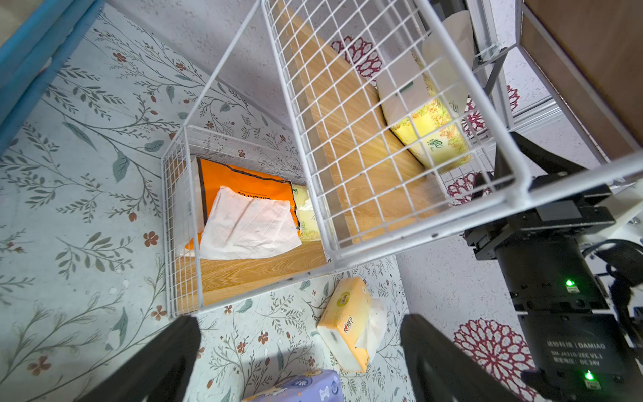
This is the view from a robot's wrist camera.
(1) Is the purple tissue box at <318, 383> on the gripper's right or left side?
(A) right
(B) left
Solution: A
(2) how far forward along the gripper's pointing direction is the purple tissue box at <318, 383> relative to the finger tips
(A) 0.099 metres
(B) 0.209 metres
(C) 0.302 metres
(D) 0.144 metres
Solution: A
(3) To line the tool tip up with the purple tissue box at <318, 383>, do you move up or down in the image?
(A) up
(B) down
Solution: B
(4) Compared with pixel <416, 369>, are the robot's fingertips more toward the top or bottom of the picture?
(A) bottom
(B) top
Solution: B
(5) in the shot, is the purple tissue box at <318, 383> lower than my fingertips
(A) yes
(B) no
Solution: A
